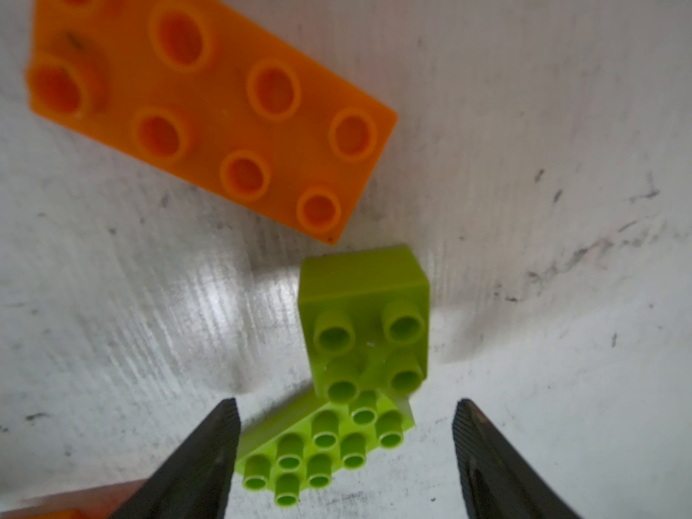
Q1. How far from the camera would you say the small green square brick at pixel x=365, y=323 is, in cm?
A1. About 7.1 cm

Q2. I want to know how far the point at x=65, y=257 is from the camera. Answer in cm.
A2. About 8.0 cm

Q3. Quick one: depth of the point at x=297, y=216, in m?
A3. About 0.066 m

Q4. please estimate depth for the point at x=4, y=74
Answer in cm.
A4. About 6.1 cm

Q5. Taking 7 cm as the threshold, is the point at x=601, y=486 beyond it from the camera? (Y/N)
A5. Y

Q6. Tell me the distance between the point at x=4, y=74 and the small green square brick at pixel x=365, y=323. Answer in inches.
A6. About 3.7 in

